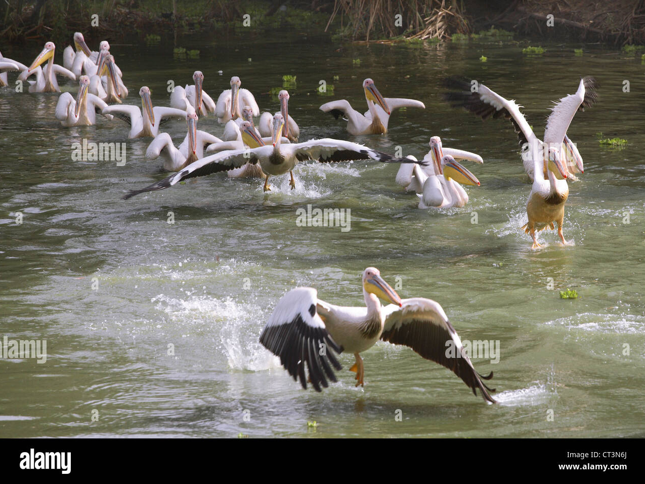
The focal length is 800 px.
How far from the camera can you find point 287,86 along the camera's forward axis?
14.2 m

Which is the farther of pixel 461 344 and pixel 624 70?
pixel 624 70

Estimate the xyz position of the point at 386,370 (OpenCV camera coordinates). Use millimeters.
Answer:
(358, 724, 4523)

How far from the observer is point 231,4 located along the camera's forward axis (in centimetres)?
2519

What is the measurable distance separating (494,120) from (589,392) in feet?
26.4

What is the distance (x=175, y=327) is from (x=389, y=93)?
29.8ft

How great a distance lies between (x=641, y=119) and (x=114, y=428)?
30.5ft

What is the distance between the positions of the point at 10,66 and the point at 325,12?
14.0 metres

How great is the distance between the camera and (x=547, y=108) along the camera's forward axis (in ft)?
37.2

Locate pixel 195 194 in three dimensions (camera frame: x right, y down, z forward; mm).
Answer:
(-1366, -512, 8626)

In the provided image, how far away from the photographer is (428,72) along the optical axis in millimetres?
15397

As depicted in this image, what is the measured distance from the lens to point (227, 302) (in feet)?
18.0

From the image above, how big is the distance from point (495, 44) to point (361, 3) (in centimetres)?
331

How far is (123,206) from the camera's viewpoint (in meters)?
8.12

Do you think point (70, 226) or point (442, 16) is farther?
point (442, 16)

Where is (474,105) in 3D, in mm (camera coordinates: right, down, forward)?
(1481, -1326, 7827)

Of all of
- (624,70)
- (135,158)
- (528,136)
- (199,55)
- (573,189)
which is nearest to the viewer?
(528,136)

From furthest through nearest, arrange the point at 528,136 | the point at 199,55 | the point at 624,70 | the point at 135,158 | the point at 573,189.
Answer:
the point at 199,55, the point at 624,70, the point at 135,158, the point at 573,189, the point at 528,136

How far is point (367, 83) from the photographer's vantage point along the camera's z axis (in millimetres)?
10765

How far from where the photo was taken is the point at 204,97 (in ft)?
39.0

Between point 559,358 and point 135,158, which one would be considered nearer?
point 559,358

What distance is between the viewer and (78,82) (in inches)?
589

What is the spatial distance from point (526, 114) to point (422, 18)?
1032 cm
